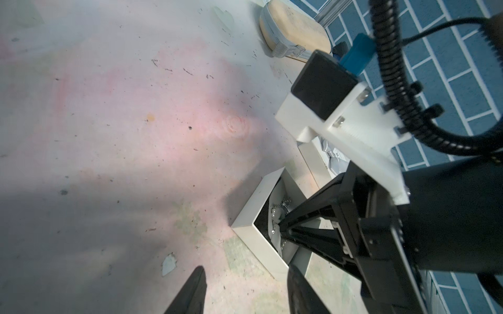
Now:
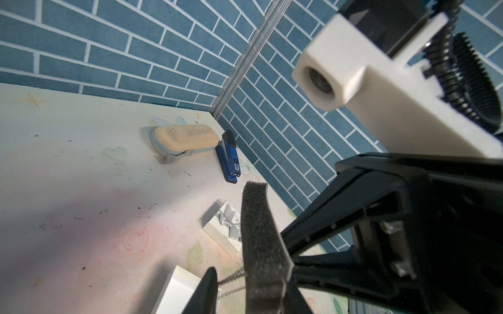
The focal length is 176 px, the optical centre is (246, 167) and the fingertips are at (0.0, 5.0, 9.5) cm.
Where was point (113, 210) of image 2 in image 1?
[218, 80]
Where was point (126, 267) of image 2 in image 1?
[228, 148]
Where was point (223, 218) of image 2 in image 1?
[326, 144]
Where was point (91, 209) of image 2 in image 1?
[198, 67]
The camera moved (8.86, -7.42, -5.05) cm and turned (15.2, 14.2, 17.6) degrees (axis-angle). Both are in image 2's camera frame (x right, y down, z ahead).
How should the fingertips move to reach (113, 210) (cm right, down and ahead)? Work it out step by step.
In image 1: (218, 80)
Lens distortion: small, but non-square pixels can throw off triangulation
Depth ≈ 24.9 cm
Right of the camera ≈ -18.7 cm
Down from the camera ≈ 5.5 cm
Offset = (right, down, depth) - fingertips = (-18.7, 5.5, 24.9) - (0.0, 5.0, 9.5) = (-18.7, 0.5, 15.4) cm
Is that point where the fingertips would close? no
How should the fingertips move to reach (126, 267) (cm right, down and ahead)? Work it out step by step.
In image 1: (228, 148)
Lens distortion: small, but non-square pixels can throw off triangulation
Depth ≈ 21.9 cm
Right of the camera ≈ -14.8 cm
Down from the camera ≈ 11.5 cm
Offset = (right, down, depth) - fingertips = (-14.8, 11.5, 21.9) - (0.0, 5.0, 9.5) = (-14.8, 6.5, 12.4) cm
Is that point where the fingertips would close? no
